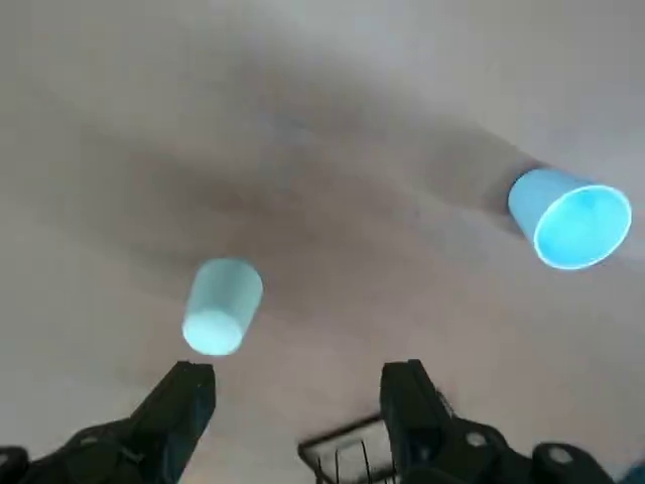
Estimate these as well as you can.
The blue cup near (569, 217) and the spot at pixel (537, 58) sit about 151 mm from each other.
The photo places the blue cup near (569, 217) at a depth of 379 mm.
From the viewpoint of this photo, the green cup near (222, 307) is 367 mm away.
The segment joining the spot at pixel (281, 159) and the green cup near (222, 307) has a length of 151 mm.
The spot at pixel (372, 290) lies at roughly 444 mm from the camera.
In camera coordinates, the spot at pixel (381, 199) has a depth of 393 mm.
